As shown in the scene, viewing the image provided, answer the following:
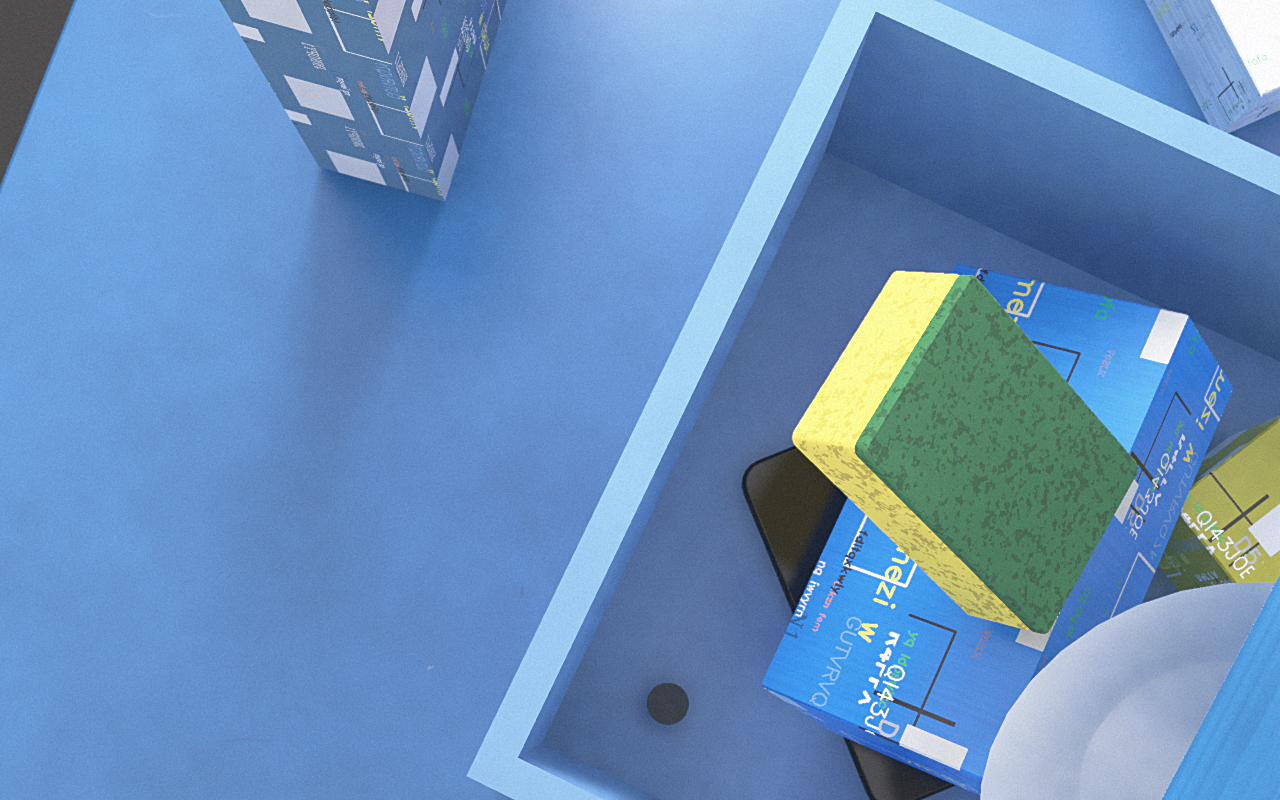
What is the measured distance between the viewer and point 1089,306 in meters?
0.681

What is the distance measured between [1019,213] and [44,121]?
1.362ft

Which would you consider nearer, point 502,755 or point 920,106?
point 502,755

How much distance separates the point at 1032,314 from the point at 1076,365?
2.9 centimetres

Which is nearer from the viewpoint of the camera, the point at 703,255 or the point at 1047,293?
the point at 1047,293

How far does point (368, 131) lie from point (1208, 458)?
1.183ft

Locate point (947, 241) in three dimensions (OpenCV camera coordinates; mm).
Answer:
(131, -67, 787)

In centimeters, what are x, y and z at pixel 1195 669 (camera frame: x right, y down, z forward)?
(18.6, 9.0, 62.0)

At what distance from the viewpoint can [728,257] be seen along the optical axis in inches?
24.18

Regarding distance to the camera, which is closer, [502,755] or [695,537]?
[502,755]

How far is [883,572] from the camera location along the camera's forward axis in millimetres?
678

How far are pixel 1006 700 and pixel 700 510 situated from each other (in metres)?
0.178

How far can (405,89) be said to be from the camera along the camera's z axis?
0.648 metres

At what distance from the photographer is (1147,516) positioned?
67.4cm

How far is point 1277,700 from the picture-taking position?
1.702 feet

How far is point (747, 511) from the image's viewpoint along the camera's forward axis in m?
0.769

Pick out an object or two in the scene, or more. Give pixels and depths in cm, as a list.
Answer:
- cap (667, 703): 74.3 cm

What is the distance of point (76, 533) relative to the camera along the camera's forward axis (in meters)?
0.769
